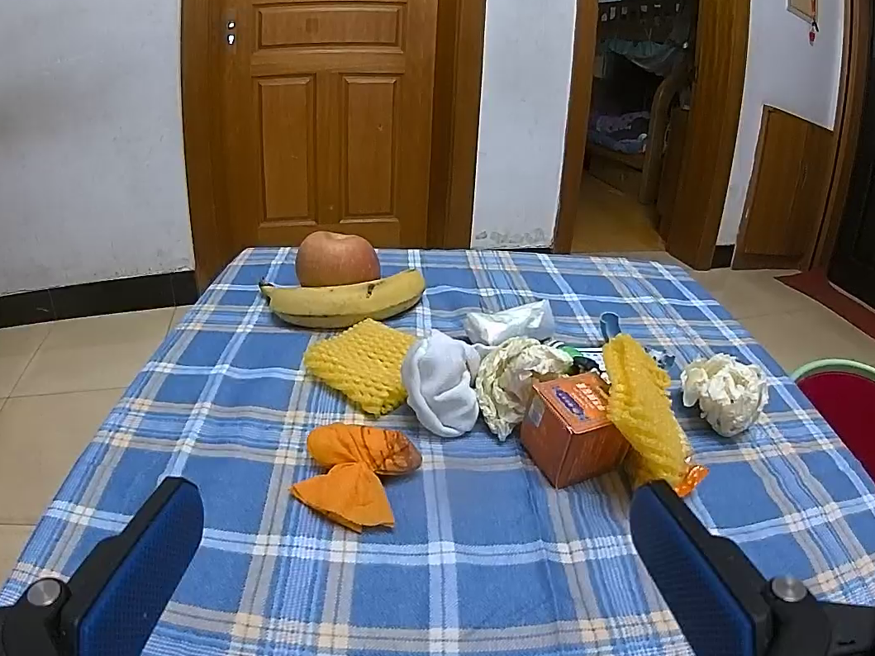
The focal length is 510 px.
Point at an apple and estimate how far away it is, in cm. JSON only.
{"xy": [327, 257], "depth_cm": 42.6}
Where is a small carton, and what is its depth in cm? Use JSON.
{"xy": [571, 439], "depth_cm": 25.1}
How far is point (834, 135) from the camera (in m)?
2.004
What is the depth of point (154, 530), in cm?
8.2
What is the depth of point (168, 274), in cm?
158.5
